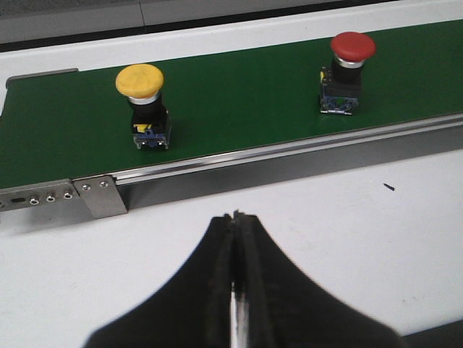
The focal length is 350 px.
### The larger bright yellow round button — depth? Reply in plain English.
The distance between the lens and the larger bright yellow round button is 29.2 cm.

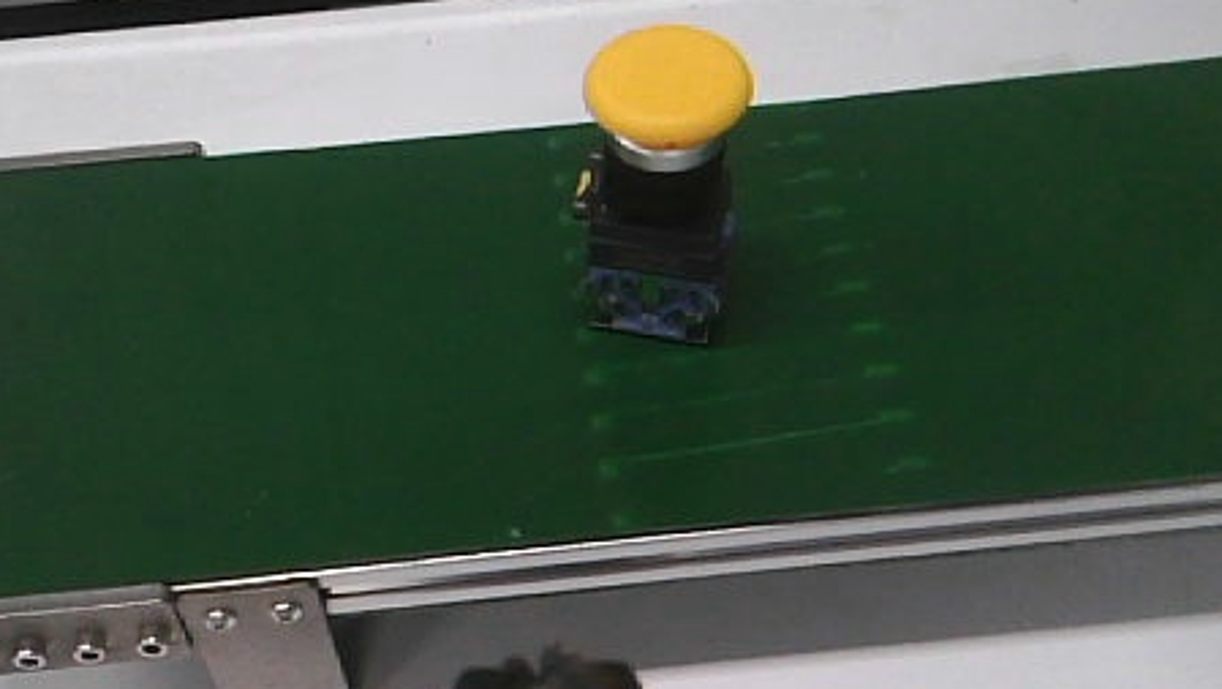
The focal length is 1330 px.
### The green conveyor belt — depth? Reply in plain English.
The distance between the lens and the green conveyor belt is 35.4 cm.

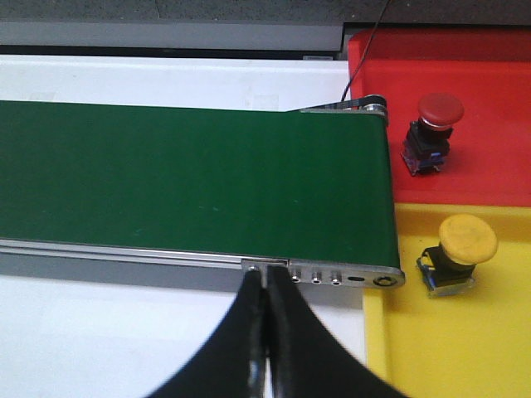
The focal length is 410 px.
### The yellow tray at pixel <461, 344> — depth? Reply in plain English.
The distance between the lens and the yellow tray at pixel <461, 344> is 31.2 cm.

